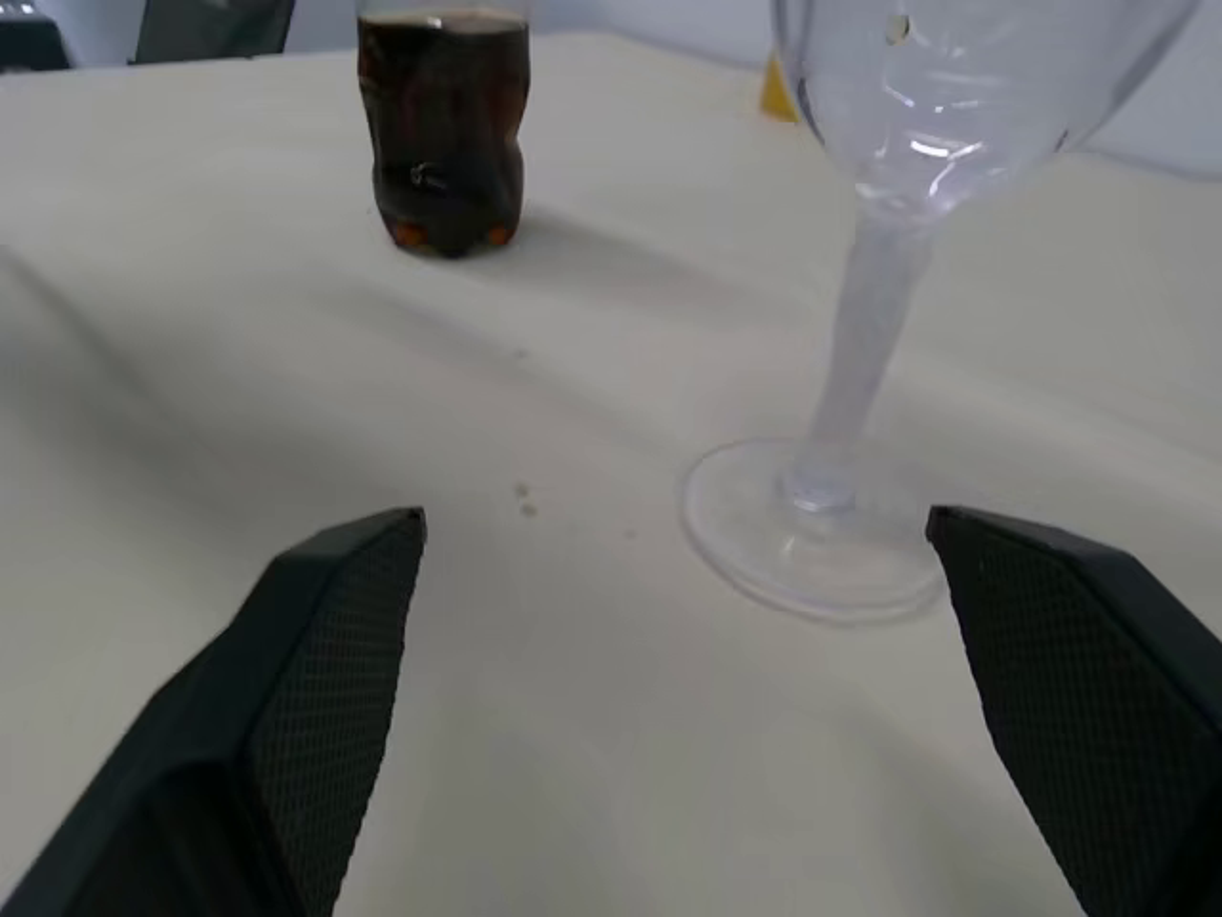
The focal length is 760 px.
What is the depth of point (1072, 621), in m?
0.073
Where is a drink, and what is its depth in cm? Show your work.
Position in the image: (443, 75)
Endpoints: (371, 133), (516, 133)
Size in the image = 516 - 371 = 145 px
Physical size ≈ 5.7 cm
Depth = focal length · physical size / size in the image = 760 · 5.7 / 145 = 29.9 cm
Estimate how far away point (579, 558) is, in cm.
19.5
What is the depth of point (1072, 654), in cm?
7.3
